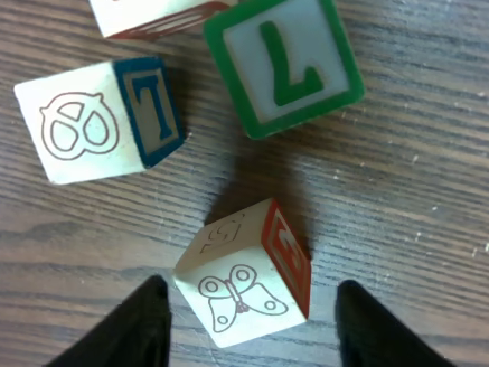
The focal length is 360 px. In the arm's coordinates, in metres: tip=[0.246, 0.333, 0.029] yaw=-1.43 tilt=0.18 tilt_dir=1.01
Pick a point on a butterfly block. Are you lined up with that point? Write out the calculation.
Butterfly block: at (242, 283)
Going straight down, the gripper lands at: (263, 285)
Error right in the picture ≈ -0.006 m
Error up in the picture ≈ 0.000 m
Picture right, in the arm's axes = (cos(yaw), sin(yaw)) = (cos(-1.43), sin(-1.43)) = (0.140, -0.990)
Picture up, in the arm's axes = (-sin(yaw), cos(yaw)) = (0.990, 0.140)
Move = error right * picture right + error up * picture up = -0.006 * (0.140, -0.990) + 0.000 * (0.990, 0.140) = (-0.001, 0.006) m
Goal = tip + move = (0.246, 0.333) + (-0.001, 0.006) = (0.245, 0.339) m
Distance to move = sqrt((-0.001)^2 + 0.006^2) = 0.006 m
Lined up (within 0.02 m)? 0.006 < 0.02, so yes
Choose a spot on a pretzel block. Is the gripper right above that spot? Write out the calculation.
Pretzel block: at (85, 126)
Going straight down, the gripper lands at: (263, 285)
Error right in the picture ≈ -0.048 m
Error up in the picture ≈ 0.042 m
Picture right, in the arm's axes = (cos(yaw), sin(yaw)) = (cos(-1.43), sin(-1.43)) = (0.140, -0.990)
Picture up, in the arm's axes = (-sin(yaw), cos(yaw)) = (0.990, 0.140)
Move = error right * picture right + error up * picture up = -0.048 * (0.140, -0.990) + 0.042 * (0.990, 0.140) = (0.035, 0.053) m
Goal = tip + move = (0.246, 0.333) + (0.035, 0.053) = (0.281, 0.386) m
Distance to move = sqrt(0.035^2 + 0.053^2) = 0.064 m
Lined up (within 0.02 m)? 0.064 >= 0.02, so no
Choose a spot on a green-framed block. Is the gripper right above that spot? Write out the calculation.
Green-framed block: at (282, 55)
Going straight down, the gripper lands at: (263, 285)
Error right in the picture ≈ 0.004 m
Error up in the picture ≈ 0.061 m
Picture right, in the arm's axes = (cos(yaw), sin(yaw)) = (cos(-1.43), sin(-1.43)) = (0.140, -0.990)
Picture up, in the arm's axes = (-sin(yaw), cos(yaw)) = (0.990, 0.140)
Move = error right * picture right + error up * picture up = 0.004 * (0.140, -0.990) + 0.061 * (0.990, 0.140) = (0.061, 0.005) m
Goal = tip + move = (0.246, 0.333) + (0.061, 0.005) = (0.307, 0.338) m
Distance to move = sqrt(0.061^2 + 0.005^2) = 0.061 m
Lined up (within 0.02 m)? 0.061 >= 0.02, so no
